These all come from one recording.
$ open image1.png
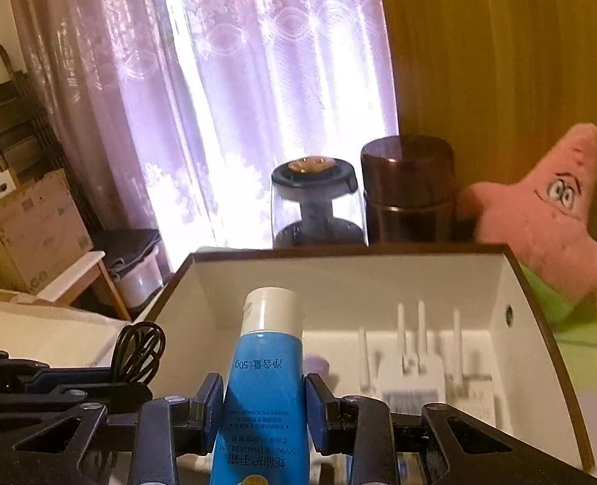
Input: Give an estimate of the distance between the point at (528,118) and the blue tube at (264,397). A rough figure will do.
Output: My estimate is 46 cm.
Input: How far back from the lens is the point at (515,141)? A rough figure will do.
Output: Depth: 42 cm.
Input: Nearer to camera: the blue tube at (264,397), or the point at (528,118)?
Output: Closer: the blue tube at (264,397)
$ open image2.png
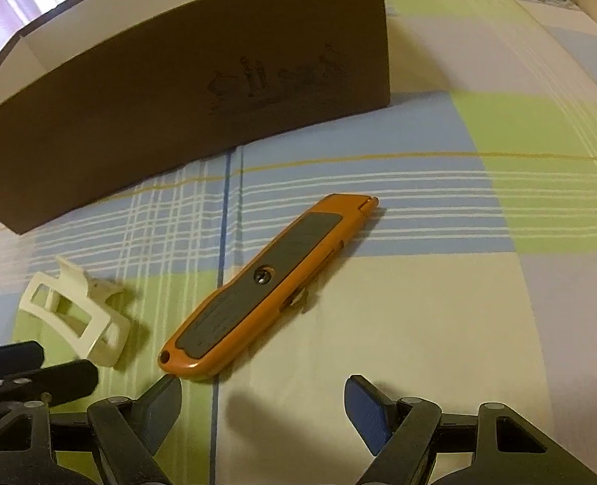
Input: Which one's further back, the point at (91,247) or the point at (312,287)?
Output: I'd go with the point at (91,247).
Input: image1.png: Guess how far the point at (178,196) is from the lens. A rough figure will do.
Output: 173 cm or so.
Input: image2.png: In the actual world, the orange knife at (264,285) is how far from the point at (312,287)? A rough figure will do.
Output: Around 3 cm.
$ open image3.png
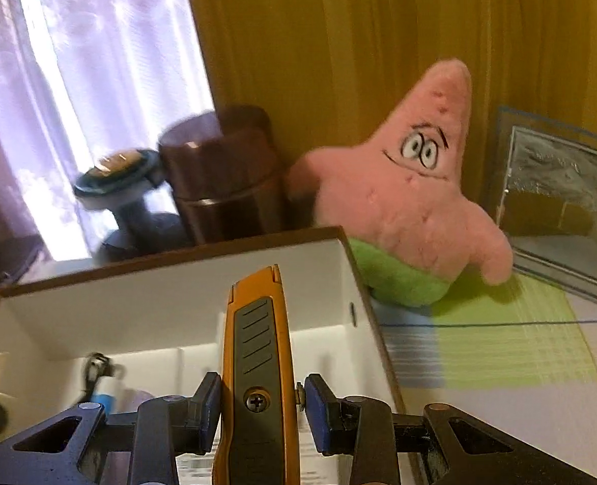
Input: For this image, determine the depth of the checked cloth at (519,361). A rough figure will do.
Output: It's 31 cm away.
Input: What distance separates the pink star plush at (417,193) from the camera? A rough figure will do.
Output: I'd say 32 cm.
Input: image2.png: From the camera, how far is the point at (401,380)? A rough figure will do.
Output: 17 cm, roughly.
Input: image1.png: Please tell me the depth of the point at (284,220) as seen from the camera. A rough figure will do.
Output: Approximately 47 cm.
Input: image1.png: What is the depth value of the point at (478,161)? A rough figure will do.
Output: Around 45 cm.
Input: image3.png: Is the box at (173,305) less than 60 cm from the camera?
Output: yes
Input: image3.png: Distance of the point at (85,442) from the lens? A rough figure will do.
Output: I'd estimate 6 cm.
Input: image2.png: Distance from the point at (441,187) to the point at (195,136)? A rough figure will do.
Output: approx 17 cm
